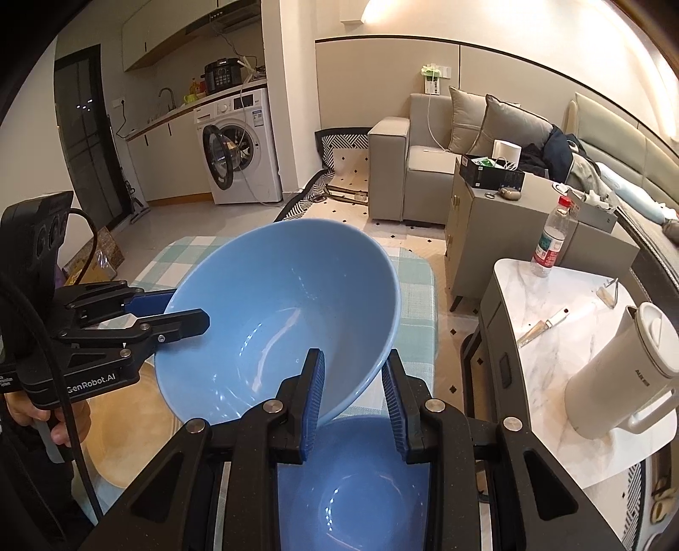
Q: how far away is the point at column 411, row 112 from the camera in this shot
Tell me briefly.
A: Somewhere near 141.9 centimetres.
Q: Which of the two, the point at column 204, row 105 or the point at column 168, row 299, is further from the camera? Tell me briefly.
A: The point at column 204, row 105 is the more distant one.
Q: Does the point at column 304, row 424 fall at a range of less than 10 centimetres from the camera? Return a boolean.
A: True
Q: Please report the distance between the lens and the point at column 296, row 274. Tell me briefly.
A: 21.0 centimetres, roughly.
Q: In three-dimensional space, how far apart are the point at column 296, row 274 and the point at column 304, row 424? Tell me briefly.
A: About 15.2 centimetres.
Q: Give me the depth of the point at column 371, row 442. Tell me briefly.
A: It's 20.2 centimetres away.
